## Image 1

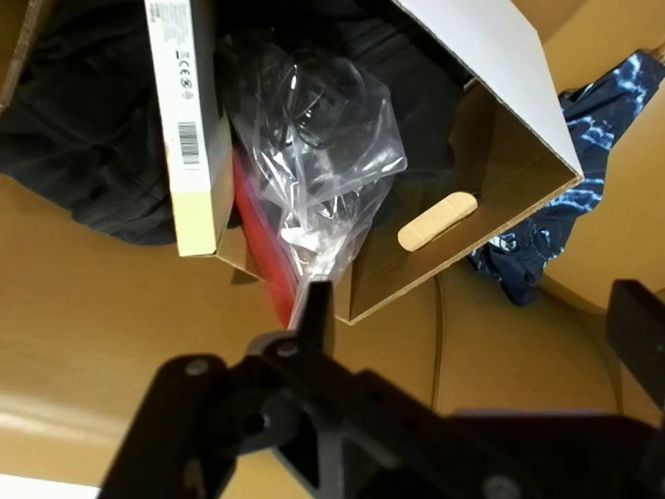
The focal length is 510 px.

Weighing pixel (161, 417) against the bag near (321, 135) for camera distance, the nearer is pixel (161, 417).
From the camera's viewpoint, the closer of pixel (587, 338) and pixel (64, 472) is pixel (64, 472).
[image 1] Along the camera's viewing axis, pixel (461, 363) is 769 millimeters out.
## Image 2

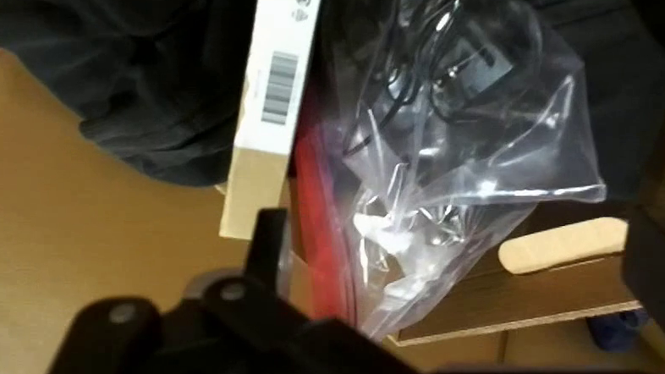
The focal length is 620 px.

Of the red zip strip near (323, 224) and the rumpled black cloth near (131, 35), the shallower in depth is the rumpled black cloth.
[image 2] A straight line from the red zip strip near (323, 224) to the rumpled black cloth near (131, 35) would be 175 millimeters long.
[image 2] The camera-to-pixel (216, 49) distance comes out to 394 millimeters.
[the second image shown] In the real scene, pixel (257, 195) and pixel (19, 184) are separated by 190 millimeters, point to point.
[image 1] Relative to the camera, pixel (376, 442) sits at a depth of 81 millimeters.
